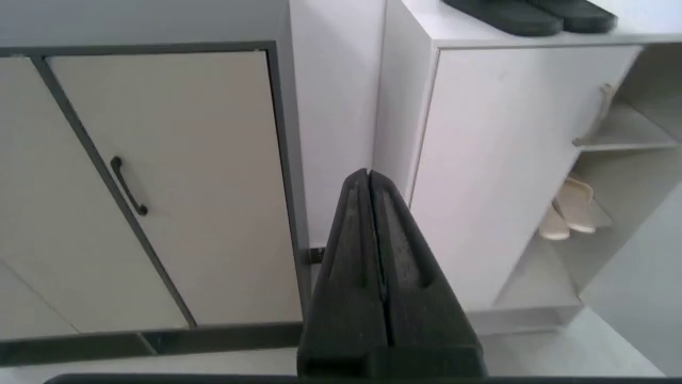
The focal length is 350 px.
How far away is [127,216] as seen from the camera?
547mm

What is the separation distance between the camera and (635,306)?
750 millimetres

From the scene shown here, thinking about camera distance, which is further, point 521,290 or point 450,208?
point 521,290

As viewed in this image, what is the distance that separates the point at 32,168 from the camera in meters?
0.486

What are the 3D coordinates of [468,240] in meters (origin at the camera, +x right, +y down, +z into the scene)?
(0.243, 0.080, 0.653)

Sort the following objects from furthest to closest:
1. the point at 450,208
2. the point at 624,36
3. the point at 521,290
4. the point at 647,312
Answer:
the point at 521,290, the point at 647,312, the point at 450,208, the point at 624,36

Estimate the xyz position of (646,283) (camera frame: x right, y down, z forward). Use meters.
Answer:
(0.636, 0.176, 0.718)

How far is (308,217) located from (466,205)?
0.516 metres

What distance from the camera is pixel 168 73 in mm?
395

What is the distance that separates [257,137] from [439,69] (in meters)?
0.236

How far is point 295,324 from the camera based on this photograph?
2.883 feet

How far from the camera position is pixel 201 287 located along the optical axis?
699 millimetres

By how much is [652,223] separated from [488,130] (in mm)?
475

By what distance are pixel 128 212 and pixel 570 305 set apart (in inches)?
39.56

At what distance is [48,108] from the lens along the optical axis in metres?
0.422

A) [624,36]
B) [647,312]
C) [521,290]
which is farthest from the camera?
[521,290]

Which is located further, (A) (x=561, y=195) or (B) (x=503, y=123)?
(A) (x=561, y=195)

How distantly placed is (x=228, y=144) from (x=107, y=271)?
0.398 metres

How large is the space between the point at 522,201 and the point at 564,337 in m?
0.624

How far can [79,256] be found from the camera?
2.031 feet

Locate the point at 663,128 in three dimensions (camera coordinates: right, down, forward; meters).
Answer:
(0.615, -0.131, 0.657)

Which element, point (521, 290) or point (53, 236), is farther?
point (521, 290)

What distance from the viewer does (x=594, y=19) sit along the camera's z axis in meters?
0.402
